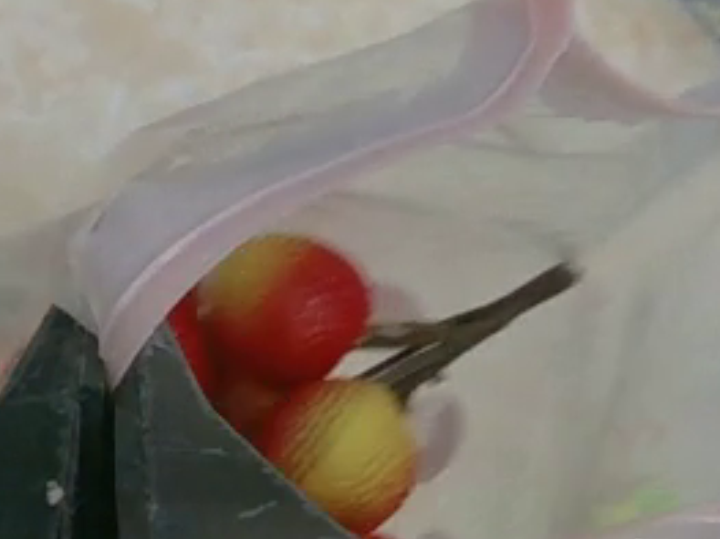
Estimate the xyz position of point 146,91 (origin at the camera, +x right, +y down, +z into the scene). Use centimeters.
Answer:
(-10.5, -8.7, 56.9)

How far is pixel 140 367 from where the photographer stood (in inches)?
4.62

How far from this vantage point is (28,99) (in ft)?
1.78

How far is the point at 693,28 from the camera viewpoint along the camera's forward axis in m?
0.72

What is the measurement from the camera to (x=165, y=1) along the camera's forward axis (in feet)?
1.95

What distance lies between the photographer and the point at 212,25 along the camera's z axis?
59.8 cm

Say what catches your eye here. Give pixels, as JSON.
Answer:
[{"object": "pink zipper", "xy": [329, 179]}]

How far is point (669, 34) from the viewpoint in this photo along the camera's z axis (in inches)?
28.18

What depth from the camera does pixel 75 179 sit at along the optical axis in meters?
0.54

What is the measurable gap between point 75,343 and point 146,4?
49.3 cm

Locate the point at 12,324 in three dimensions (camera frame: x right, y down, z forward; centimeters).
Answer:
(-15.1, 2.4, 50.0)

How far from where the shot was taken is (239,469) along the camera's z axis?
93mm
